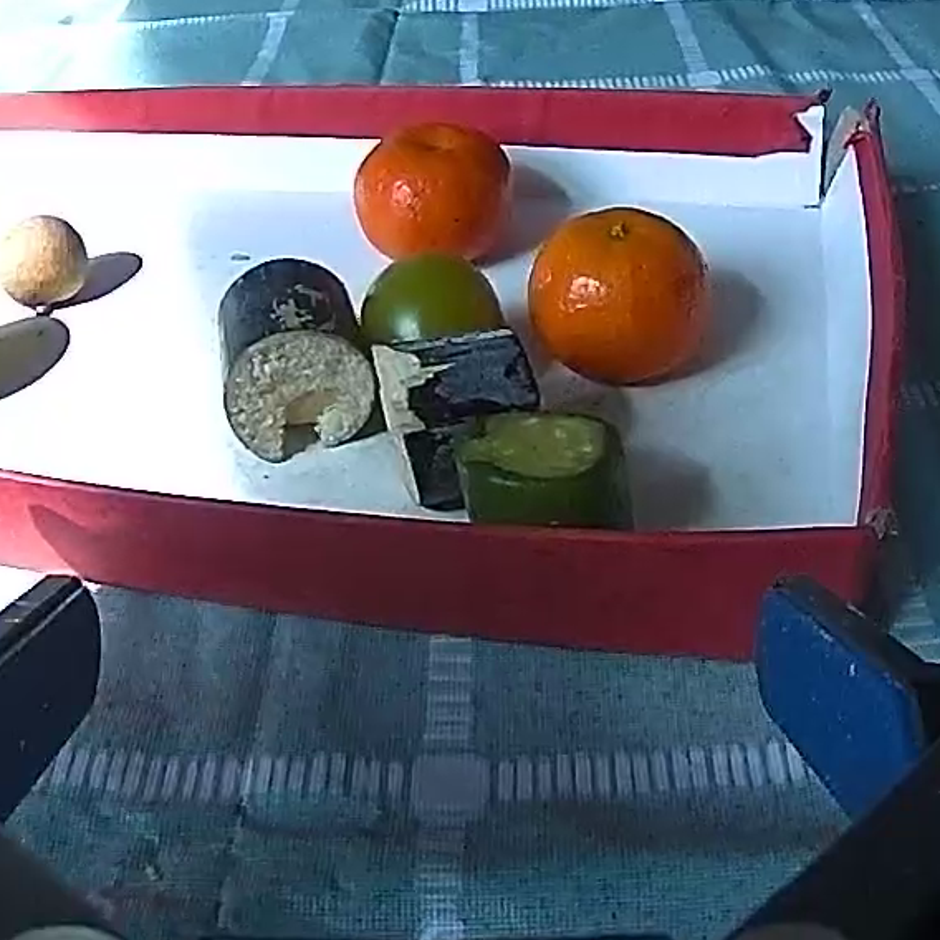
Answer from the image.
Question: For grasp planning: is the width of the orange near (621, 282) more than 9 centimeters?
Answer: No

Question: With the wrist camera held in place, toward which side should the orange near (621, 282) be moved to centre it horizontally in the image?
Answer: Left

